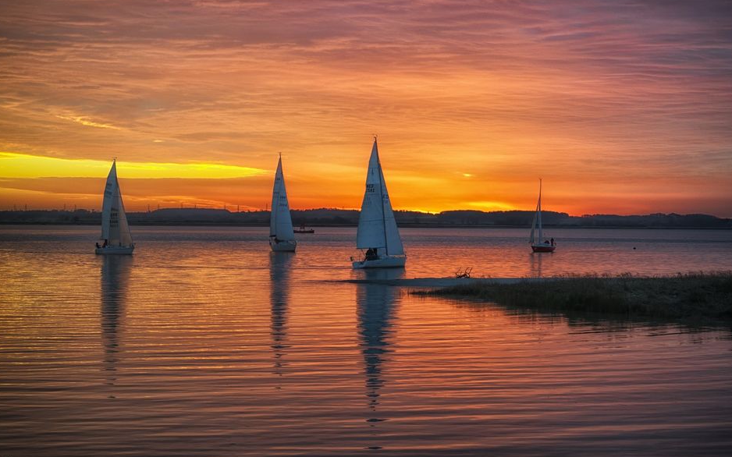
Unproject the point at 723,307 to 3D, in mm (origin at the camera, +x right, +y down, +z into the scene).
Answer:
(14765, 3278, 33217)

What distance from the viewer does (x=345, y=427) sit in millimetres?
13943

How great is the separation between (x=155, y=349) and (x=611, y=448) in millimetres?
14721

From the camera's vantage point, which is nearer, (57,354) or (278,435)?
(278,435)

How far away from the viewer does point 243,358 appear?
2195 cm

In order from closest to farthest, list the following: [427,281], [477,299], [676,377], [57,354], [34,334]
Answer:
[676,377]
[57,354]
[34,334]
[477,299]
[427,281]

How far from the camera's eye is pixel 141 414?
1489 centimetres

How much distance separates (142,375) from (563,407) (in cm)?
975

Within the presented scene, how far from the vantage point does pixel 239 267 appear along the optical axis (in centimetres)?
7668

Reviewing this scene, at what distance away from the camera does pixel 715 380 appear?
18441mm

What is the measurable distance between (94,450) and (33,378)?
7113 millimetres

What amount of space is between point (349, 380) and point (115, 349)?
844 cm

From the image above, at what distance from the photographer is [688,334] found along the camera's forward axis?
27217 millimetres

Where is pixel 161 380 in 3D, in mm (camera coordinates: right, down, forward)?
(-4675, 3478, 18509)

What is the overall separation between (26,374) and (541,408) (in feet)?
39.4

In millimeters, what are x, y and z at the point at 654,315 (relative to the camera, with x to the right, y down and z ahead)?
(11835, 3573, 32991)

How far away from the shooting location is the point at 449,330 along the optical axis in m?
28.3

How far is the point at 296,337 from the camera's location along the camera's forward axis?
26272mm

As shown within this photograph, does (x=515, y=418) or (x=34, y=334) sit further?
(x=34, y=334)

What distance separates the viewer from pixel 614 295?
117 ft

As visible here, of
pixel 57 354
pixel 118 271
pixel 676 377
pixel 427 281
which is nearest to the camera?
pixel 676 377

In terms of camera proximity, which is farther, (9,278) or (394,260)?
(394,260)

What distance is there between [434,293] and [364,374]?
2510 centimetres
